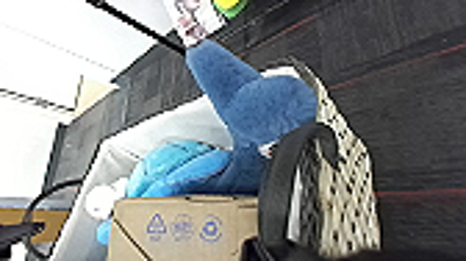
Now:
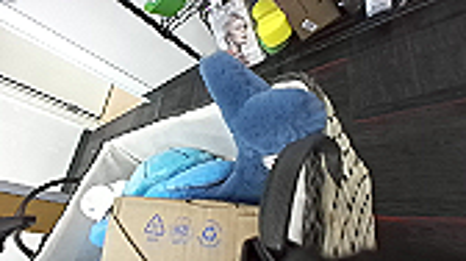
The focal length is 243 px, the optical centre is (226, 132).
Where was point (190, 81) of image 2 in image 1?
[155, 61]
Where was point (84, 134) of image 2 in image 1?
[59, 129]
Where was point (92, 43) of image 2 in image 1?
[36, 27]
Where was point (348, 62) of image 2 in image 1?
[317, 19]
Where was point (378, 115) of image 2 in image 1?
[354, 77]
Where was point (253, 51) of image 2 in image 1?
[209, 17]
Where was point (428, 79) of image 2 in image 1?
[408, 28]
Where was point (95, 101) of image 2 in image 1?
[65, 93]
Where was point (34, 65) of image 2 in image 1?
out of view
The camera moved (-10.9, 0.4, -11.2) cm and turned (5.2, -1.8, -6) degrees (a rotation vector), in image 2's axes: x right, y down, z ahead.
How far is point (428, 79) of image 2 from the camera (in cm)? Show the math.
In image 1: (408, 28)
Lens distortion: small
With the camera's turn undone = (408, 28) rotated by (-5.2, 1.8, 6) degrees = (423, 71)
Disparity in y = 71 - 79 = -8 px, too small to triangulate
Depth: about 76.7 cm
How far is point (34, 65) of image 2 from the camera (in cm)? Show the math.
In image 1: out of view, so can't triangulate
Depth: about 249.3 cm
